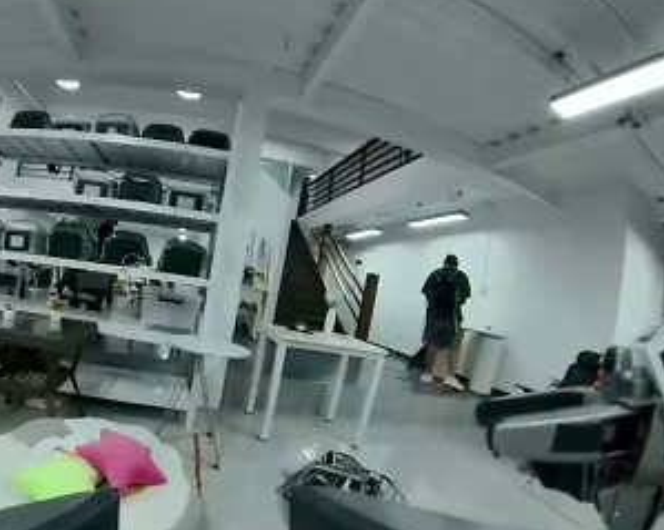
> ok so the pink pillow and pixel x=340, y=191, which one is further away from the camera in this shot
pixel x=340, y=191
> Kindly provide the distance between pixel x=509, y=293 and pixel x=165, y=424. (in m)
4.54 meters
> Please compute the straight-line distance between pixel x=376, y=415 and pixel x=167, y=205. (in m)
2.76 meters
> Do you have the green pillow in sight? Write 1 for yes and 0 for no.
1
